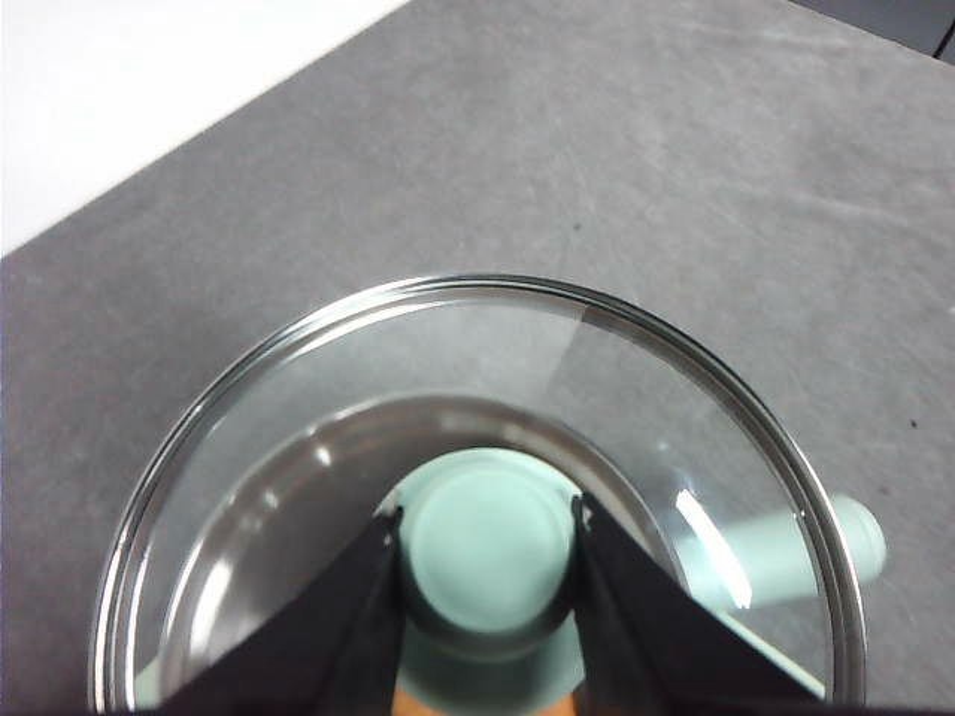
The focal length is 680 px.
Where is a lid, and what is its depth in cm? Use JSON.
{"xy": [591, 396], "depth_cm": 40.6}
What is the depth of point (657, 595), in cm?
8.6
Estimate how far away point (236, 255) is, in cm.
46.3
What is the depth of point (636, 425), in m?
0.395
